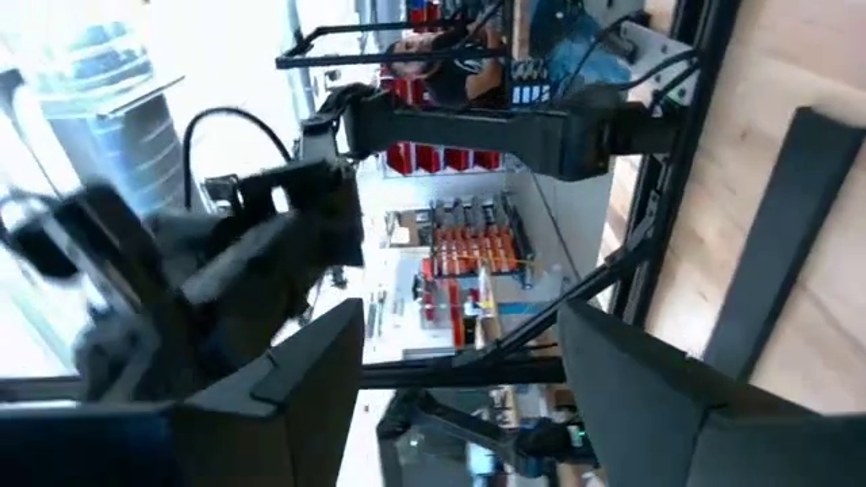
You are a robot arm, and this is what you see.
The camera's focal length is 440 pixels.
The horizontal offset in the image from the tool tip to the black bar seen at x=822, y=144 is 254 mm to the right.
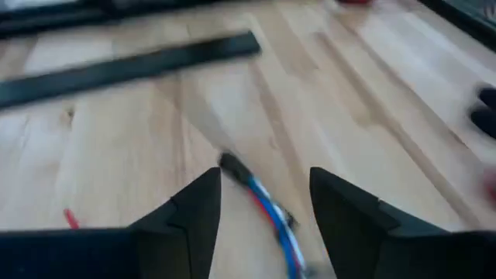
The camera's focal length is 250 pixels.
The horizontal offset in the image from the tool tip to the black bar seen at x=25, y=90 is 290 mm to the left.
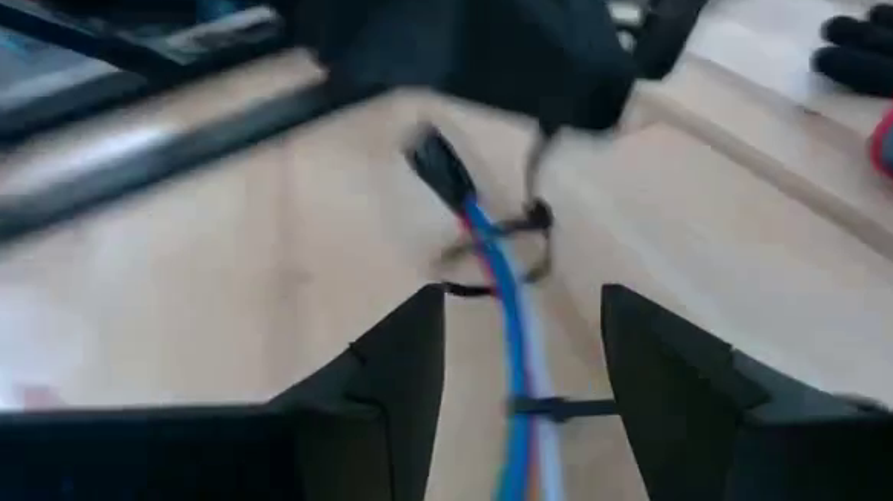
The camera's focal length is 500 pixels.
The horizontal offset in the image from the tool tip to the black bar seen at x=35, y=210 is 309 mm to the left.
